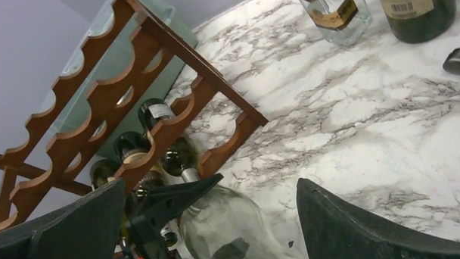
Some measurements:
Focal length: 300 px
Operator: Please tell me the depth of the wine bottle at (179,159) as seen from the camera.
Robot: roughly 54.6 centimetres
Operator: In the direction the gripper is pointing, how far off is the scalloped rail at (153,39)?
Robot: roughly 26.0 centimetres
Operator: To get my fingers lined up with the scalloped rail at (153,39), which way and how far do I move sideways?
Robot: left: 7.8 centimetres
Operator: Left or right: where is the wine bottle at (179,159) relative to the jaws?
Robot: left
